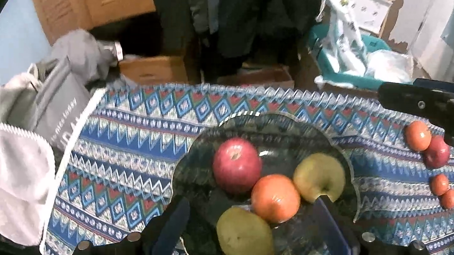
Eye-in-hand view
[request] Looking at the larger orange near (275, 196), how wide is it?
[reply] 60 millimetres
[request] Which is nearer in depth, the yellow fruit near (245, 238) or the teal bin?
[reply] The yellow fruit
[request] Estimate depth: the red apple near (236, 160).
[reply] 242 millimetres
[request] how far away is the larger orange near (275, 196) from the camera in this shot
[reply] 222 millimetres
